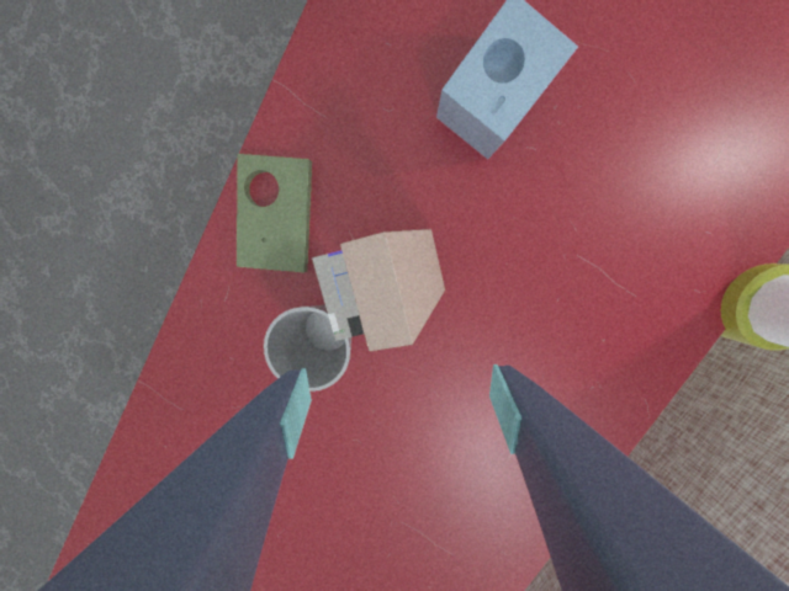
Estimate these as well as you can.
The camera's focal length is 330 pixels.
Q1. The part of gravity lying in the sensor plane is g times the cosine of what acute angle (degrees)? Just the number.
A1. 81

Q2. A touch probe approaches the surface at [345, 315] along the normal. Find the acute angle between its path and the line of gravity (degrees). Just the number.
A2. 0

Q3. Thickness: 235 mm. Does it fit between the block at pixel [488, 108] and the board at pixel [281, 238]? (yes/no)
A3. no

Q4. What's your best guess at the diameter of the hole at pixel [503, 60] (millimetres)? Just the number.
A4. 35

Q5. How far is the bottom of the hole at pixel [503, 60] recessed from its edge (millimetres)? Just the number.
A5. 18

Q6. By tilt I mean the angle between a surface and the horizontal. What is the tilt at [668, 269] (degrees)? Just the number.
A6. 0

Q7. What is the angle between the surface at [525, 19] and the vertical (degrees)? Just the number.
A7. 90

